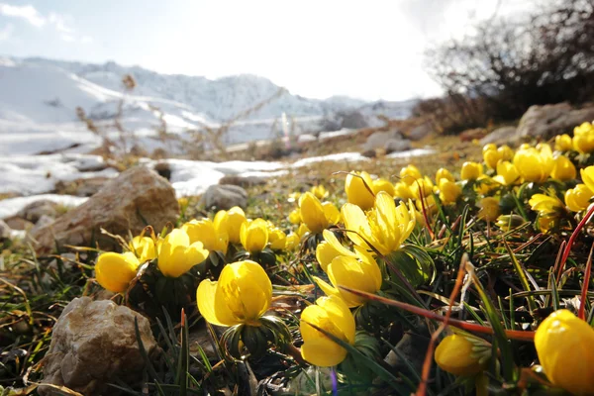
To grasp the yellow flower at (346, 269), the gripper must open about 2.7 centimetres.
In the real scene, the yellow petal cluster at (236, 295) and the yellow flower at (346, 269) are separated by 4.2 centimetres, point to point.
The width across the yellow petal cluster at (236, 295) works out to 2.8 centimetres.
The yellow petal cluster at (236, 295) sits 15.8 centimetres from the camera.
